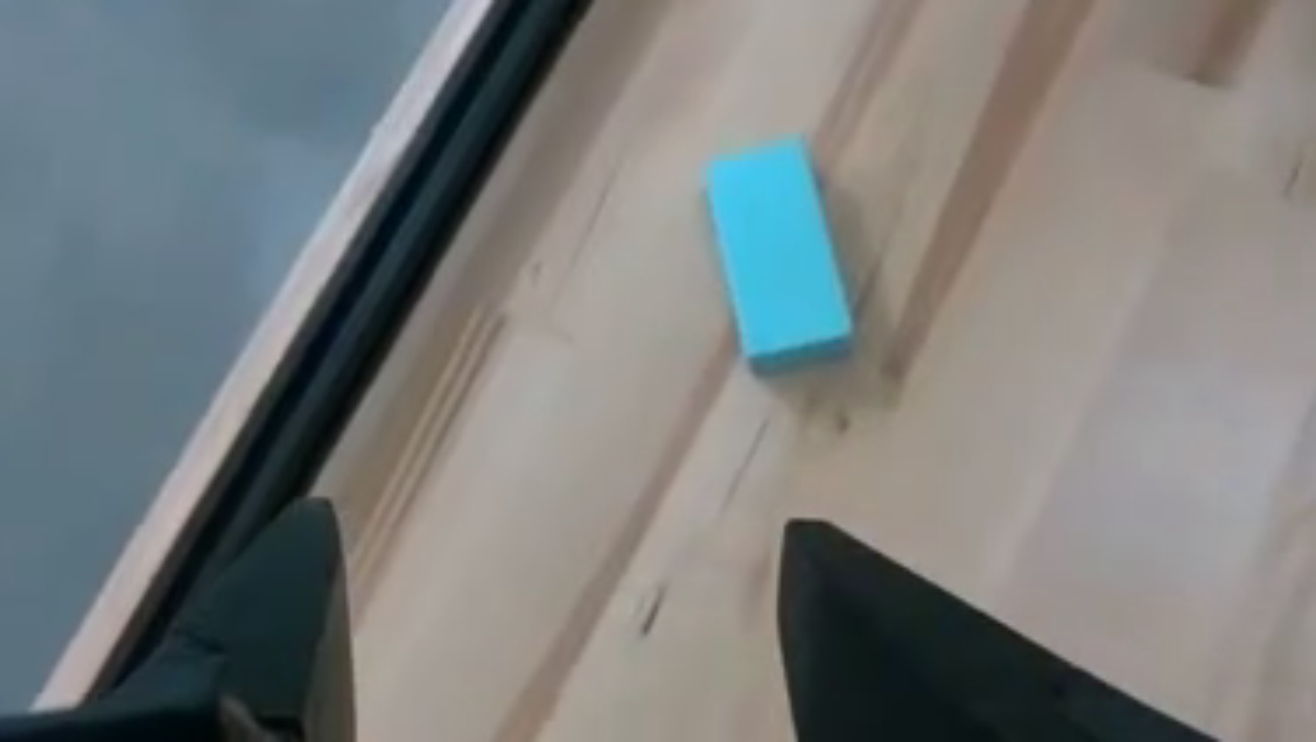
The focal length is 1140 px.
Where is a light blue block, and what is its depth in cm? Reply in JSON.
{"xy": [782, 253], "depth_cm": 30.7}
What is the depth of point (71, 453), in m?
1.397
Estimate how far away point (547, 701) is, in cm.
29.9
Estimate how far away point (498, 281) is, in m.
0.340
